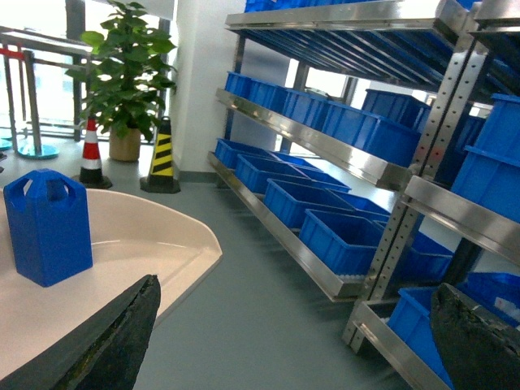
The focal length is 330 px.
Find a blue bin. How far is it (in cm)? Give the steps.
Position in the image: (47, 215)
Edge pixels: (41, 170), (59, 281)
Size in the image = √((59 - 41)² + (281 - 170)²) = 112 px
Real size ≈ 9.5 cm
Distance from the camera = focal length · real size / size in the image = 330 · 9.5 / 112 = 28.0 cm
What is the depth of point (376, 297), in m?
1.415
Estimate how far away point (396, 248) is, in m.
1.336
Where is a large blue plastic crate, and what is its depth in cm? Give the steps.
Position in the image: (488, 178)
Edge pixels: (485, 206), (503, 157)
Size in the image = √((503 - 485)² + (206 - 157)²) = 52 px
Real size ≈ 14.8 cm
Distance from the camera = focal length · real size / size in the image = 330 · 14.8 / 52 = 93.9 cm
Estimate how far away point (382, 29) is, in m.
1.255
